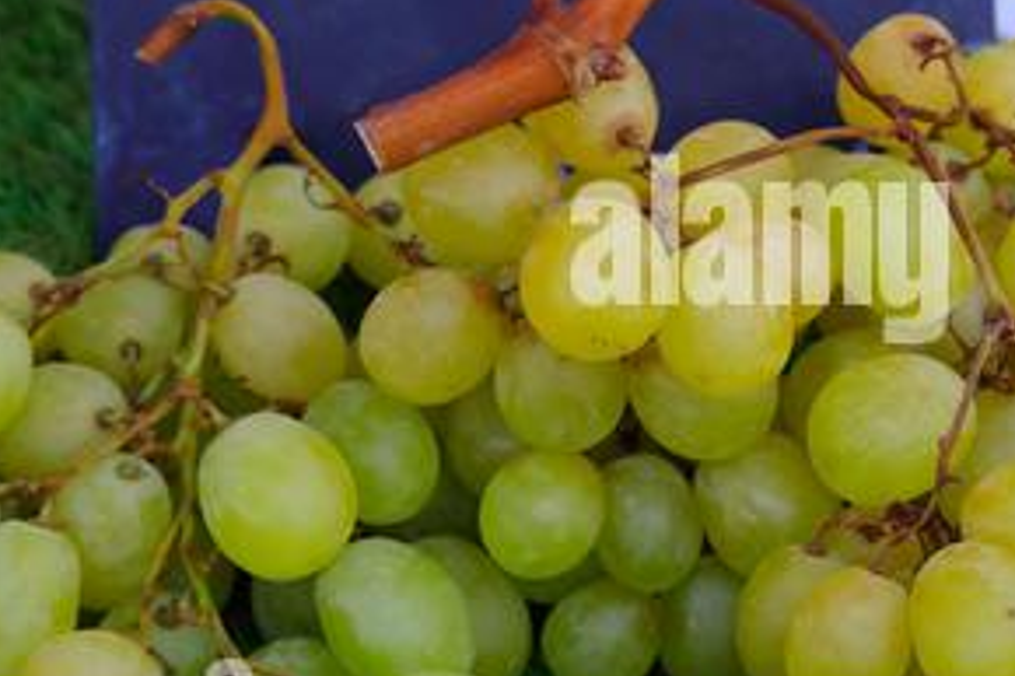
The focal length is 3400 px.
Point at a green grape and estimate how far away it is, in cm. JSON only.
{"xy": [278, 499], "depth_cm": 44.4}
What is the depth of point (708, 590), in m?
0.485
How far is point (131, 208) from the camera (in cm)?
54.2
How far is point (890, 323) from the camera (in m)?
0.473
